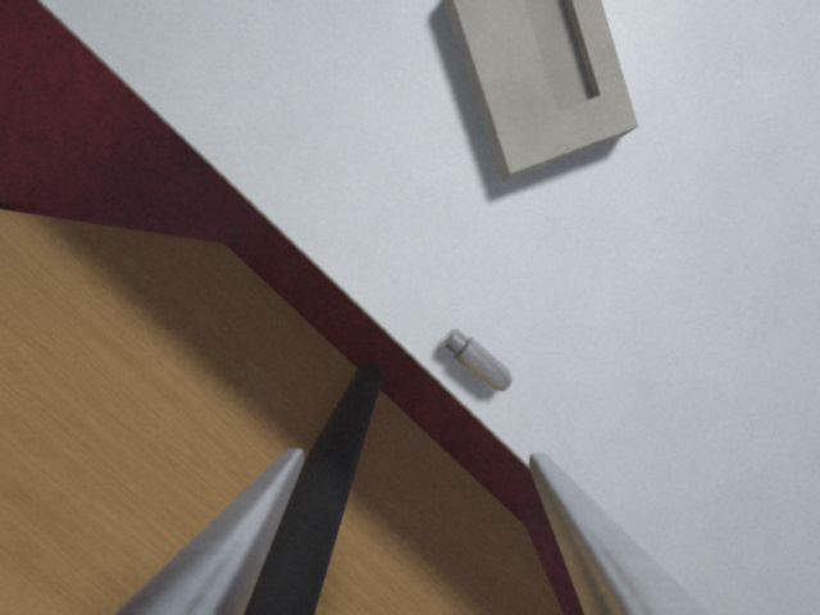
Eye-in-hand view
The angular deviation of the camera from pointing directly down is 5°.
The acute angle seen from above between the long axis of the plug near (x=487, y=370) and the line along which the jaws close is 40°.
